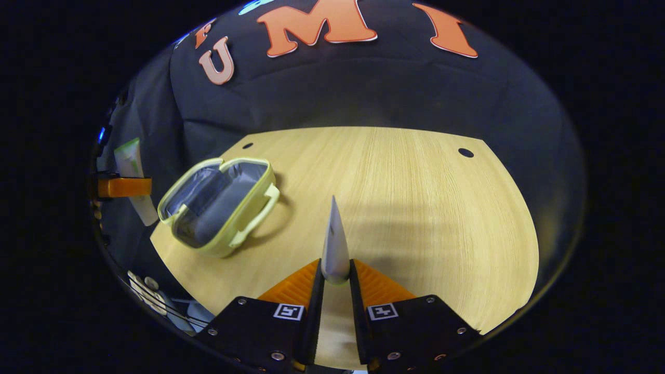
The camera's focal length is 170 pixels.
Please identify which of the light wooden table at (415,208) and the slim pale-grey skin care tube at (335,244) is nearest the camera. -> The slim pale-grey skin care tube.
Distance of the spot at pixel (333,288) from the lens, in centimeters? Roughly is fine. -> About 21 cm.
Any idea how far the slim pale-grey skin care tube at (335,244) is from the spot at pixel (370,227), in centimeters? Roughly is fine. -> About 17 cm.
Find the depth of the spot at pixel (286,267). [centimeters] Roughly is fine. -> About 25 cm.
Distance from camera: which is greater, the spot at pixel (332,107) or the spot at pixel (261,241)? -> The spot at pixel (332,107).
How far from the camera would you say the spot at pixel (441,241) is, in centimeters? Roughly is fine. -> About 23 cm.
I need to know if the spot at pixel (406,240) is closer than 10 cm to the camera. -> Nope.
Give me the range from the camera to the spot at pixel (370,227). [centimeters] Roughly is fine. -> About 29 cm.
